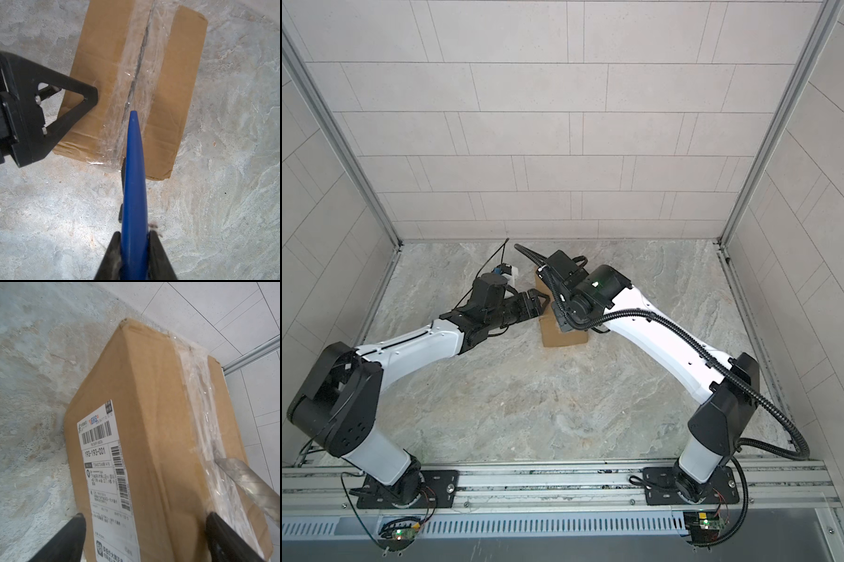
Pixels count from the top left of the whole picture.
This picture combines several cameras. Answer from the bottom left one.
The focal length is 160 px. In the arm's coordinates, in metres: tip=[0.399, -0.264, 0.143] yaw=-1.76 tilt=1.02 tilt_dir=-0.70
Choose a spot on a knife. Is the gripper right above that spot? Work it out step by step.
Knife: pixel (268, 498)
Where the gripper would land: (143, 521)
Offset right in the image ≈ 0.067 m
Offset up in the image ≈ 0.011 m
Image right, in the arm's axes = (cos(yaw), sin(yaw)) = (cos(-1.76), sin(-1.76)) = (-0.188, -0.982)
Image up, in the arm's axes = (-sin(yaw), cos(yaw)) = (0.982, -0.188)
Move = offset right × image right + offset up × image up = 0.067 × (-0.188, -0.982) + 0.011 × (0.982, -0.188) = (-0.002, -0.068) m
New position = tip + move = (0.399, -0.264) + (-0.002, -0.068) = (0.397, -0.332) m
Length of the move = √((-0.002)² + (-0.068)²) = 0.068 m
Lined up (within 0.02 m)? 0.068 ≥ 0.02, so no
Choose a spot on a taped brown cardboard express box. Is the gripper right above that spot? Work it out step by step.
Taped brown cardboard express box: pixel (159, 427)
Where the gripper would land: (143, 521)
Offset right in the image ≈ -0.009 m, after correcting for the viewing angle (in raw pixels, the point is right of the landing spot)
Offset up in the image ≈ 0.047 m
Image right, in the arm's axes = (cos(yaw), sin(yaw)) = (cos(-1.76), sin(-1.76)) = (-0.188, -0.982)
Image up, in the arm's axes = (-sin(yaw), cos(yaw)) = (0.982, -0.188)
Move = offset right × image right + offset up × image up = -0.009 × (-0.188, -0.982) + 0.047 × (0.982, -0.188) = (0.048, 0.000) m
New position = tip + move = (0.399, -0.264) + (0.048, 0.000) = (0.447, -0.264) m
Length of the move = √(0.048² + 0.000²) = 0.048 m
Lined up (within 0.02 m)? 0.048 ≥ 0.02, so no
